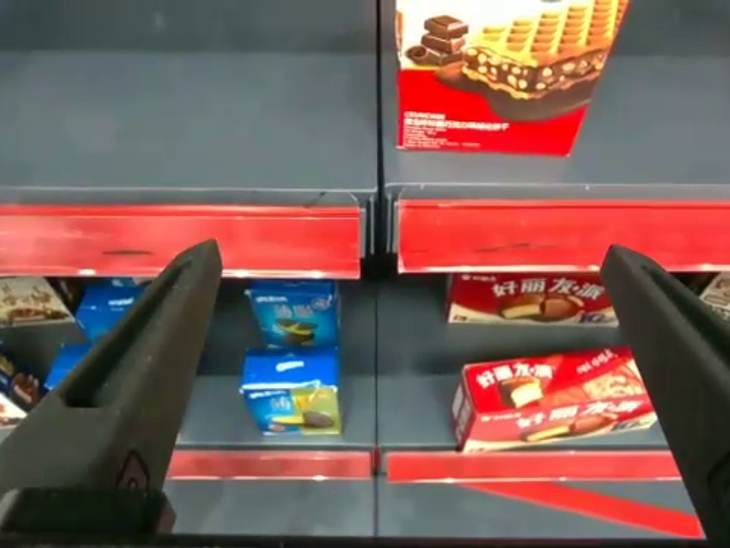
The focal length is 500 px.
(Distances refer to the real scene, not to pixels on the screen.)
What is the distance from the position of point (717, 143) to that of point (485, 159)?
0.457 ft

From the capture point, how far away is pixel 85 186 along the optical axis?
10.55 inches

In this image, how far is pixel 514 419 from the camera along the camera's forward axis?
522 millimetres

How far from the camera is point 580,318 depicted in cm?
67.7

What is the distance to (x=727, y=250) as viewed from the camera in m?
0.276

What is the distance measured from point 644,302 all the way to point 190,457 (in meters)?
0.605

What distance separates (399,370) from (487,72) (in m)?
0.464

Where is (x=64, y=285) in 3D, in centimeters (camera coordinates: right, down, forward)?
(-37.7, 1.4, 63.4)

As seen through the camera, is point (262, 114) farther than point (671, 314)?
Yes

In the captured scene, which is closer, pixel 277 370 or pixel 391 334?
pixel 277 370

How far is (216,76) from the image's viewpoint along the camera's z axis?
33.4 centimetres

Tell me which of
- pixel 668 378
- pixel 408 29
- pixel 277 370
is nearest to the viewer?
pixel 668 378

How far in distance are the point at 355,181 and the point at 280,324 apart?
361mm

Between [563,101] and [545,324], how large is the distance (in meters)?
0.478

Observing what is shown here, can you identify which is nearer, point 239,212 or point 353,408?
point 239,212

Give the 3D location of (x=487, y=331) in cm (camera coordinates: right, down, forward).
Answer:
(16.9, 7.9, 68.2)

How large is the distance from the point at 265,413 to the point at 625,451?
1.383 feet

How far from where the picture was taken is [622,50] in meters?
0.350

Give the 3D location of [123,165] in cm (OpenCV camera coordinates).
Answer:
(-13.4, -6.1, 28.0)

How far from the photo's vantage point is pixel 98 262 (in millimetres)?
276

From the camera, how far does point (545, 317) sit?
0.678 m

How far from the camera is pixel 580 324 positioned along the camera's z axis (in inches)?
26.82

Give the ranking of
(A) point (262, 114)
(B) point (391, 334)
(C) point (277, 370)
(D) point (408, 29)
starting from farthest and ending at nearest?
(B) point (391, 334) > (C) point (277, 370) > (A) point (262, 114) > (D) point (408, 29)
